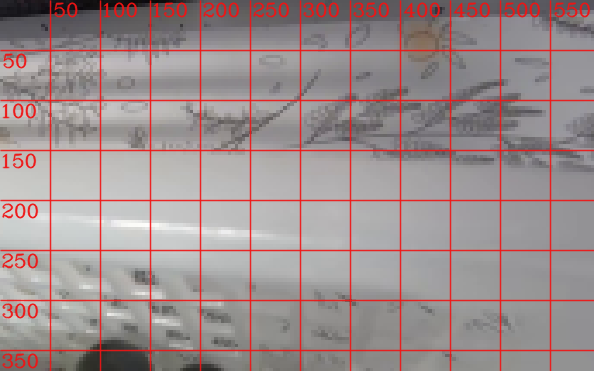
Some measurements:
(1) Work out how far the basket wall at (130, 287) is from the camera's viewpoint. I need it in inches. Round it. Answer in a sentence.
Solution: The depth of the basket wall at (130, 287) is 3 inches.
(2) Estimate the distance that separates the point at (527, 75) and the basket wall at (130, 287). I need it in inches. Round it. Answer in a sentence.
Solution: Going straight from the point at (527, 75) to the basket wall at (130, 287) covers 6 inches.
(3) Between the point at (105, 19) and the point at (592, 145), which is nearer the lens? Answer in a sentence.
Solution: In this photo, of the point at (592, 145) and the point at (105, 19), the one closer to the camera is the point at (592, 145).
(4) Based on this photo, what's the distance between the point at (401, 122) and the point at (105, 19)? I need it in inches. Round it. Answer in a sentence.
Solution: The point at (401, 122) and the point at (105, 19) sit about 5 inches from each other.
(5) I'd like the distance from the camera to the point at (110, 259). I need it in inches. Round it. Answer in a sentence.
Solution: The camera is separated from the point at (110, 259) by 3 inches.
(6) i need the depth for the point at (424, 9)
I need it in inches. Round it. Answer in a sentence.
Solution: The point at (424, 9) is at a depth of 8 inches.
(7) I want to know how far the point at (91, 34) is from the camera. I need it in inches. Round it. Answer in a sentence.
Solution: The camera depth at the point at (91, 34) is 8 inches.
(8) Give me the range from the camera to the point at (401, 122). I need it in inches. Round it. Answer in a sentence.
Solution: Relative to the camera, the point at (401, 122) sits at a depth of 7 inches.
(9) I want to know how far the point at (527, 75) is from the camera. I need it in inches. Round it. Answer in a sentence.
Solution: The camera is separated from the point at (527, 75) by 8 inches.
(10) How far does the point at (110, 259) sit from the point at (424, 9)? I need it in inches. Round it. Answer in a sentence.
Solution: A string stretched from the point at (424, 9) to the point at (110, 259) would measure 7 inches.
